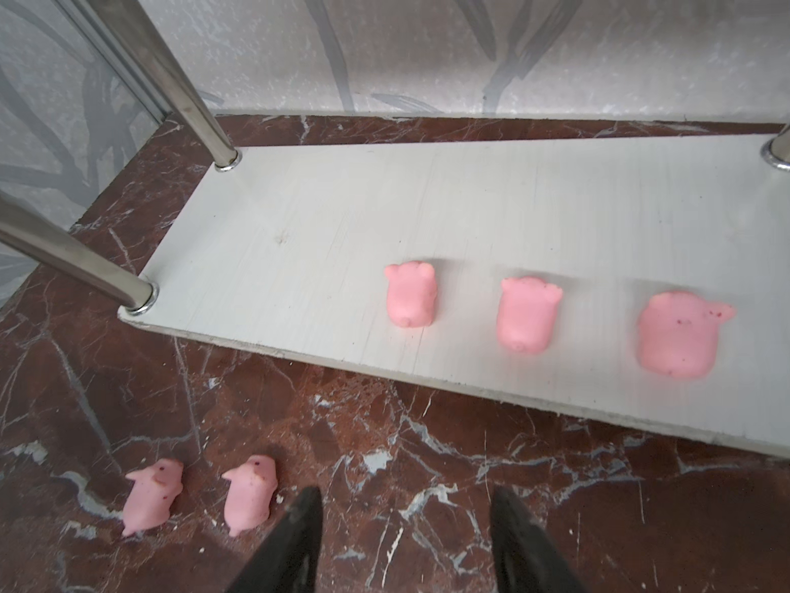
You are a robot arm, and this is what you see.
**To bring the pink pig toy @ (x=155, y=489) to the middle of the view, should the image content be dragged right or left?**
Right.

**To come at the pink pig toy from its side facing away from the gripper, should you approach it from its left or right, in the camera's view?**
Left.

